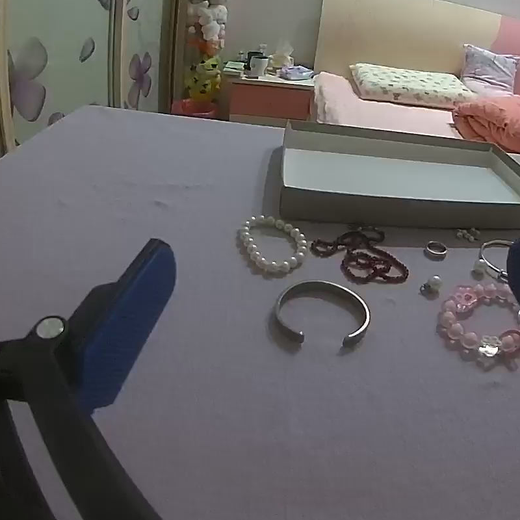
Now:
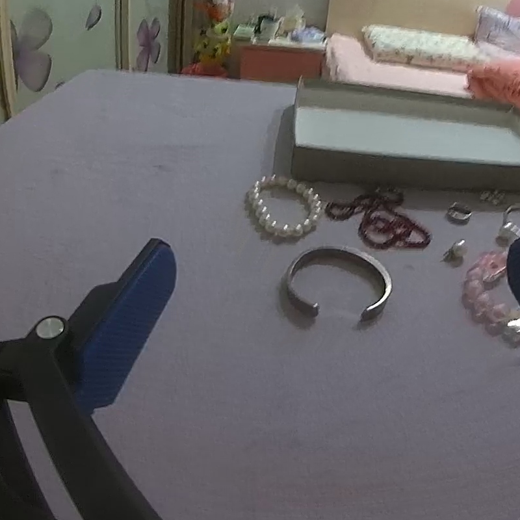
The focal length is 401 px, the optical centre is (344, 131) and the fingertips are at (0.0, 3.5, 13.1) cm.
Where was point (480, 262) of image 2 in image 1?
[454, 294]
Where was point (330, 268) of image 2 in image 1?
[315, 300]
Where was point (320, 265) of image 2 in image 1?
[306, 297]
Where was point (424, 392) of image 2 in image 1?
[401, 408]
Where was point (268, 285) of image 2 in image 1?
[258, 315]
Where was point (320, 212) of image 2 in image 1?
[305, 250]
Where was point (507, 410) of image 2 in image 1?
[479, 425]
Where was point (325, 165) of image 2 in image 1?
[311, 205]
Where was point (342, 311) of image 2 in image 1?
[326, 338]
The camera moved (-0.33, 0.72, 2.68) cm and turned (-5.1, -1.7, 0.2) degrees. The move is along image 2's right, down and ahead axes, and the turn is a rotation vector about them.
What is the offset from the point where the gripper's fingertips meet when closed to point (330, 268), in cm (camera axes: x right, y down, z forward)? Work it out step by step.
Same point in image 1: (315, 300)
Lens distortion: too large to triangulate
Estimated depth ≈ 25.5 cm
Right of the camera ≈ -0.9 cm
Down from the camera ≈ 9.1 cm
From the fingertips = (right, down, depth) − fingertips = (-0.9, 9.1, 25.5) − (0.0, 3.5, 13.1) = (-0.9, 5.6, 12.4) cm
If I closed now, would that point be between the fingertips? no
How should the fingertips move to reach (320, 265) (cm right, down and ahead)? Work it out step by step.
Same point in image 1: (306, 297)
Lens distortion: too large to triangulate
Estimated depth ≈ 25.7 cm
Right of the camera ≈ -1.6 cm
Down from the camera ≈ 9.0 cm
From the fingertips = (right, down, depth) − fingertips = (-1.6, 9.0, 25.7) − (0.0, 3.5, 13.1) = (-1.6, 5.5, 12.6) cm
If I closed now, would that point be between the fingertips? no
